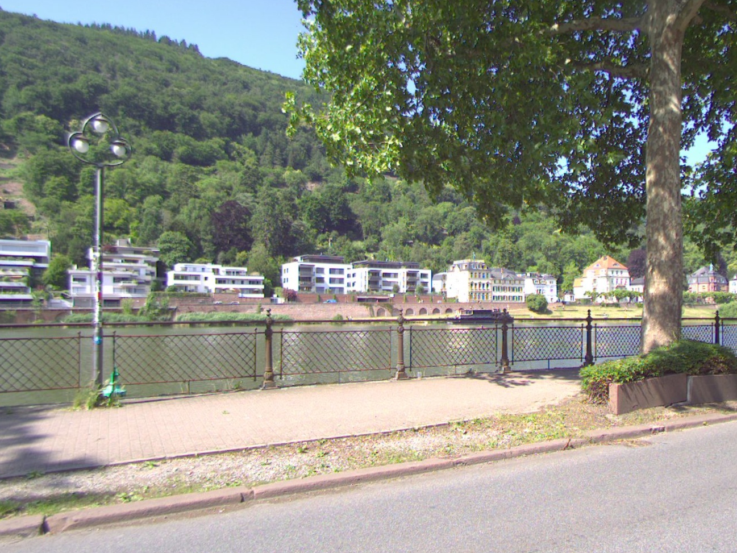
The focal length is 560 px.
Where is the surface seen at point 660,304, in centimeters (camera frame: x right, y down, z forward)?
(491, 46, 898)

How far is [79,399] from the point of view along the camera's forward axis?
8.01 metres

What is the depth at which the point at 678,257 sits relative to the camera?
9025 mm

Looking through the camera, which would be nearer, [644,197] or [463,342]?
[644,197]

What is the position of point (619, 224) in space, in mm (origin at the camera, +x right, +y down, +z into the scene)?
(7325, -1474, 15705)

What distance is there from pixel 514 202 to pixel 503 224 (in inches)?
284

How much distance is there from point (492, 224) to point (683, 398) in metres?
4.48

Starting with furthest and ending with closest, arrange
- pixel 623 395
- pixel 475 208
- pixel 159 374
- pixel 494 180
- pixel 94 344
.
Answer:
pixel 494 180 > pixel 475 208 > pixel 159 374 > pixel 94 344 > pixel 623 395

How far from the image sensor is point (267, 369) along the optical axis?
31.2 feet

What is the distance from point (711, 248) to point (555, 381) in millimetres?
17279

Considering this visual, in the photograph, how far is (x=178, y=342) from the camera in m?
8.95

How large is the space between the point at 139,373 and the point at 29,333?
1.48m

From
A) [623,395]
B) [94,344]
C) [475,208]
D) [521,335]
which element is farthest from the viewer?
[521,335]

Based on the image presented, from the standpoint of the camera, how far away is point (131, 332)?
8.82m

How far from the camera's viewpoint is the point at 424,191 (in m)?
10.3

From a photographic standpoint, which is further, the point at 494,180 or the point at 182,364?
the point at 494,180

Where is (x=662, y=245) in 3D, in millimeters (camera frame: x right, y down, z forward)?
(4938, -498, 8986)

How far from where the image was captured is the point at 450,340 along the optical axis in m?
11.1

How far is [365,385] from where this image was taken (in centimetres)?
938

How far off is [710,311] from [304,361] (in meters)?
11.7

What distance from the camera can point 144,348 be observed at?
28.9 feet

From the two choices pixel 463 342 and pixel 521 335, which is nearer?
pixel 463 342

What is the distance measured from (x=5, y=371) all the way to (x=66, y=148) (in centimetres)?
304
